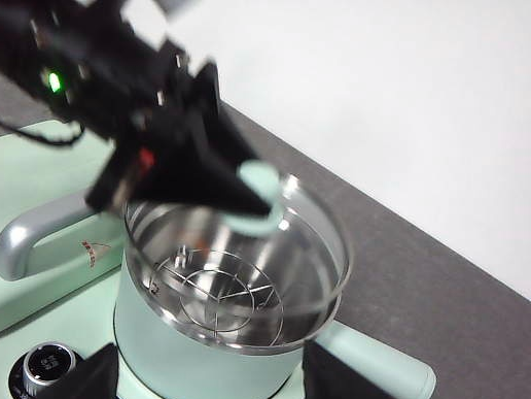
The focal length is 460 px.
- the chrome handle at (59, 213) separation from fingertips: 23.8cm
